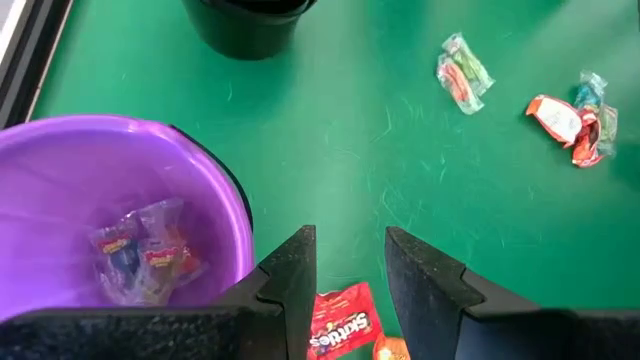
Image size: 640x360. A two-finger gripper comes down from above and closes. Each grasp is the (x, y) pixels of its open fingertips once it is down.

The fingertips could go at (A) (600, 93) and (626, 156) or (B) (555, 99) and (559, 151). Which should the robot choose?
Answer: B

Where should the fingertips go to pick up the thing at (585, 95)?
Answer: [[553, 91], [565, 157]]

